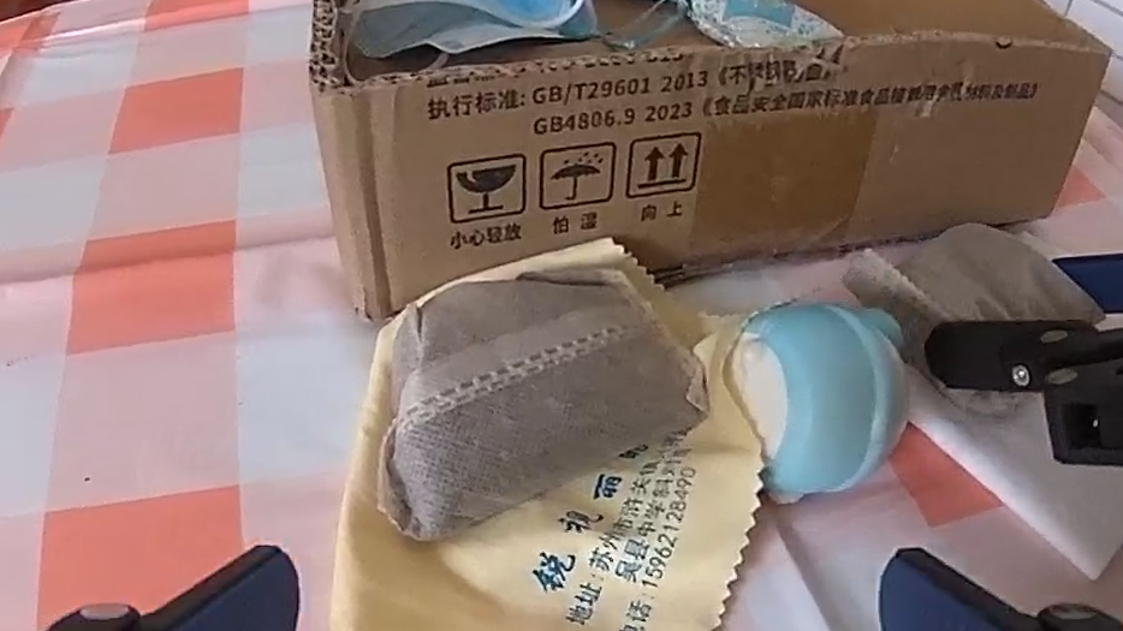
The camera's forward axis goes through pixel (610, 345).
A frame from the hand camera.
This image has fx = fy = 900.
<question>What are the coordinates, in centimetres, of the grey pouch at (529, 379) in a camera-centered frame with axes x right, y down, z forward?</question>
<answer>(-1.4, 0.8, 21.3)</answer>
